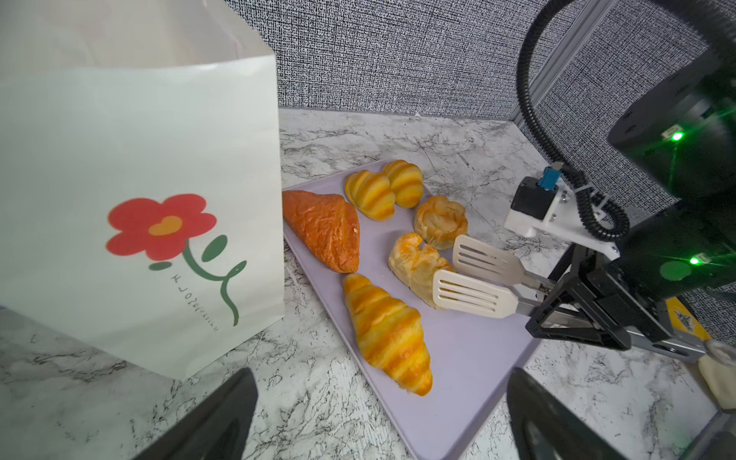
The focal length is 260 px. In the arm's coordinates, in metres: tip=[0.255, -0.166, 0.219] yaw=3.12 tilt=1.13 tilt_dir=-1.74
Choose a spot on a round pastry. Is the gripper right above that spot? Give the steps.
Round pastry: pixel (439, 220)
Going straight down, the gripper lands at: (316, 420)
Offset right in the picture ≈ 0.147 m
Offset up in the picture ≈ 0.231 m
Picture right, in the arm's axes = (cos(yaw), sin(yaw)) = (cos(3.12), sin(3.12)) = (-1.000, 0.022)
Picture up, in the arm's axes = (-sin(yaw), cos(yaw)) = (-0.022, -1.000)
Move = offset right * picture right + offset up * picture up = 0.147 * (-1.000, 0.022) + 0.231 * (-0.022, -1.000) = (-0.152, -0.228) m
Target = tip + move = (0.255, -0.166) + (-0.152, -0.228) = (0.103, -0.394) m
Length of the move = sqrt((-0.152)^2 + (-0.228)^2) = 0.274 m
Lined up (within 0.02 m)? 0.274 >= 0.02, so no
